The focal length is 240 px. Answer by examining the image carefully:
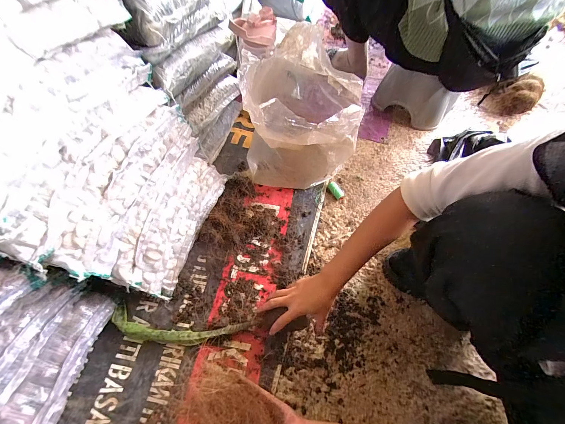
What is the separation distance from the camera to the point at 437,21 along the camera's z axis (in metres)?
0.526

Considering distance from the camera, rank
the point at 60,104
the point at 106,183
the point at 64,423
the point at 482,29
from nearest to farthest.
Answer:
the point at 60,104, the point at 106,183, the point at 64,423, the point at 482,29

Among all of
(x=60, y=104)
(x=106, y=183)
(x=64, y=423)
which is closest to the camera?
(x=60, y=104)

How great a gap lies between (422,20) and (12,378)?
1.003m

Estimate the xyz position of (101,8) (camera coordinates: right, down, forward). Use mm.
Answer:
(-243, -273, 328)

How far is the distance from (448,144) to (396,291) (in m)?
0.502

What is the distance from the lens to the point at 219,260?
581 millimetres

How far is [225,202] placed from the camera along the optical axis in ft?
2.054

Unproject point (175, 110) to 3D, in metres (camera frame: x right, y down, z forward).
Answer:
(-0.206, -0.196, 0.473)

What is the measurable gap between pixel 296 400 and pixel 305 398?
18 mm

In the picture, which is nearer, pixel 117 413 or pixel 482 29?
pixel 117 413

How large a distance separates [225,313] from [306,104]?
1.741 ft

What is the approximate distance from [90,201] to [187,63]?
0.359m

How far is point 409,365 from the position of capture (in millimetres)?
489

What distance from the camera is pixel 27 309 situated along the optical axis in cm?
38.4

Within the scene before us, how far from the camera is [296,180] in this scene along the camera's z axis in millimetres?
615

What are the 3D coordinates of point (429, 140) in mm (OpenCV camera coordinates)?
(465, -228, 778)

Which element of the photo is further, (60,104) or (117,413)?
(117,413)

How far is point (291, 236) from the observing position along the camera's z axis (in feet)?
2.037

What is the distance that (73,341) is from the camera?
446mm

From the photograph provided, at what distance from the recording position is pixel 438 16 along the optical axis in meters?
0.521

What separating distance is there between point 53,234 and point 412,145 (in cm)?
87.5

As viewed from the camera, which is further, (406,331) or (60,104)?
(406,331)
